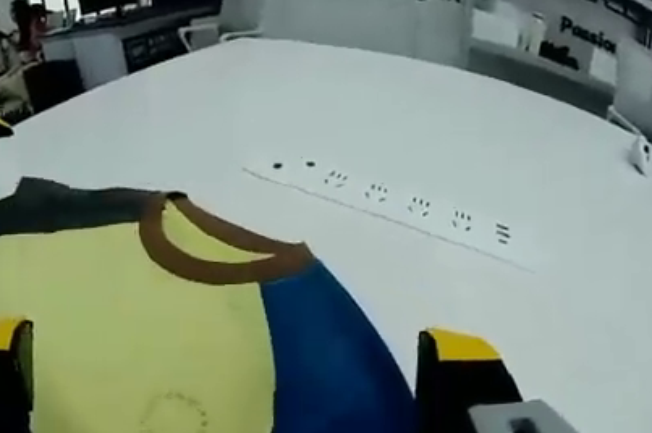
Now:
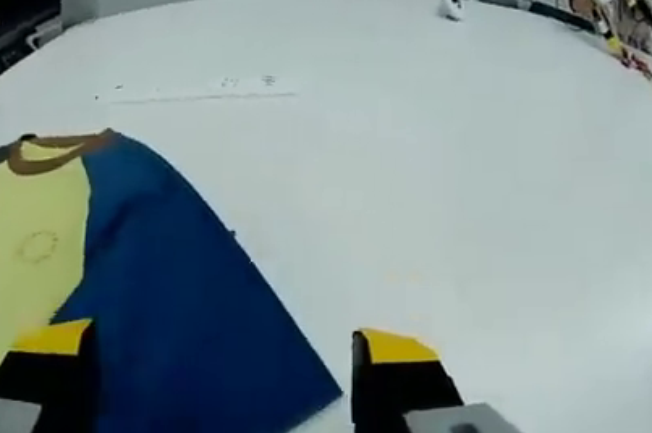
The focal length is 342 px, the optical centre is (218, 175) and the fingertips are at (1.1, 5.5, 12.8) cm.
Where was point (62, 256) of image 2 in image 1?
out of view
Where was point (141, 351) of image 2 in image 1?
out of view
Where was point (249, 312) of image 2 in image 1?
out of view
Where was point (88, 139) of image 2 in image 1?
[269, 251]
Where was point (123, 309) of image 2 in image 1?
out of view
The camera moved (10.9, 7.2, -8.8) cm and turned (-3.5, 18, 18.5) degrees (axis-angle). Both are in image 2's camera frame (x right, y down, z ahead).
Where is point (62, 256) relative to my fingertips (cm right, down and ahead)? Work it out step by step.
In image 1: out of view, so can't triangulate
Estimated depth ≈ 21.6 cm
Right of the camera ≈ -10.9 cm
Down from the camera ≈ 5.7 cm
Offset = (right, down, depth) − fingertips = (-10.9, 5.7, 21.6) − (1.1, 5.5, 12.8) = (-12.0, 0.2, 8.8) cm
Between the fingers? no
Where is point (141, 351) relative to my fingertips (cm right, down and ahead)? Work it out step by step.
In image 1: out of view, so can't triangulate
Estimated depth ≈ 14.8 cm
Right of the camera ≈ -3.8 cm
Down from the camera ≈ 8.6 cm
Offset = (right, down, depth) − fingertips = (-3.8, 8.6, 14.8) − (1.1, 5.5, 12.8) = (-4.9, 3.1, 2.0) cm
Between the fingers? no
